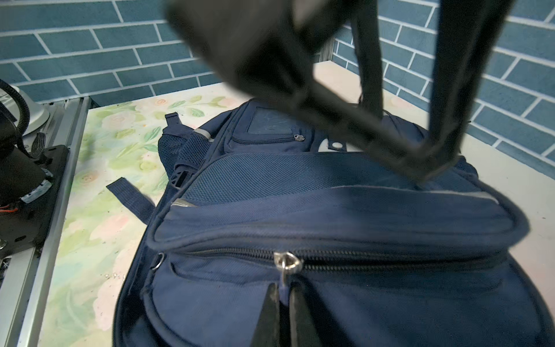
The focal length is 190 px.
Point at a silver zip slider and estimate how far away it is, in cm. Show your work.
Location: (288, 263)
Edges: (278, 269), (302, 261)
Size in pixels = √((302 - 278)² + (269 - 261)²) = 25 px
Physical size ≈ 1.2 cm
Distance from the camera = focal length · physical size / size in pixels = 190 · 1.2 / 25 = 9.1 cm
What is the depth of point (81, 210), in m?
0.278
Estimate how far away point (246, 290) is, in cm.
11.0
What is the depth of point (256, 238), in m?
0.108
